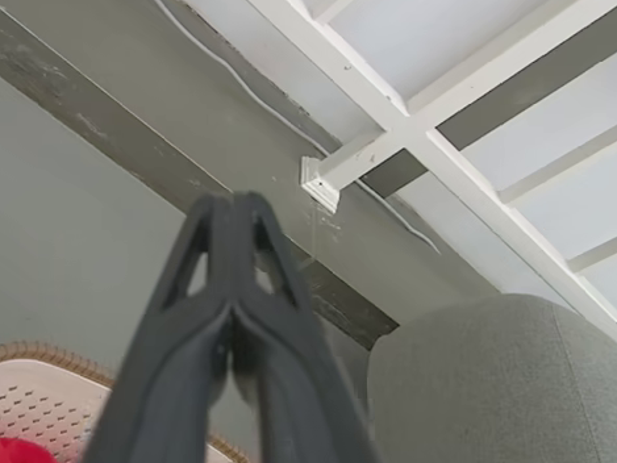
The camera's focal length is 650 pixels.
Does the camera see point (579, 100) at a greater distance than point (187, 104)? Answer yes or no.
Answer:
Yes.
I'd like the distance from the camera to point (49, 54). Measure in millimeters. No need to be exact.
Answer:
648
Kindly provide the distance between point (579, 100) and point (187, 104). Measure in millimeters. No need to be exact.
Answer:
634
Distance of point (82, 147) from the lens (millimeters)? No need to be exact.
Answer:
708
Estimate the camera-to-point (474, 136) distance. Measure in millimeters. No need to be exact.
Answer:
1107
